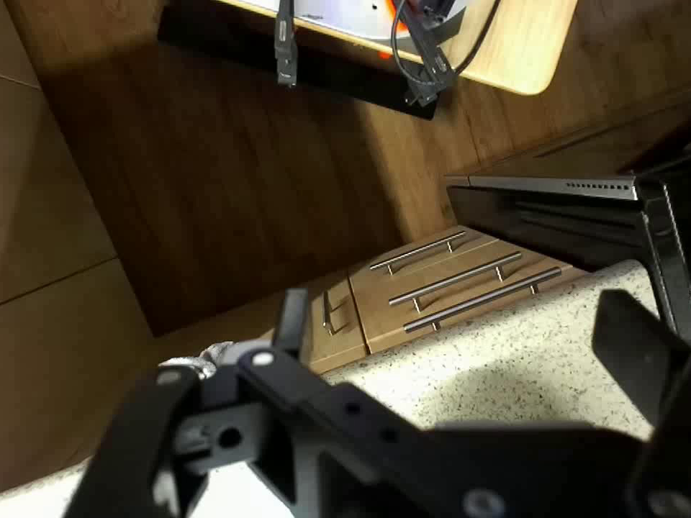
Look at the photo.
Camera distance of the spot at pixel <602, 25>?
Approximately 53.0 inches.
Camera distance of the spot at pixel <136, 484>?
Approximately 3.2 inches.
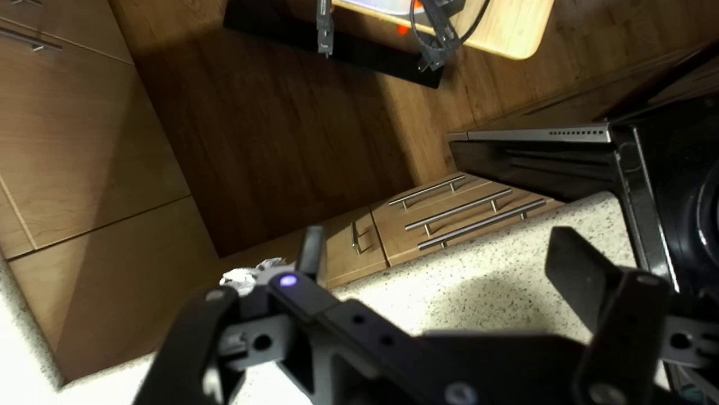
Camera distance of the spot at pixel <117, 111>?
Approximately 40.0 inches.
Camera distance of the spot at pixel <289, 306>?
Approximately 4.1 inches.
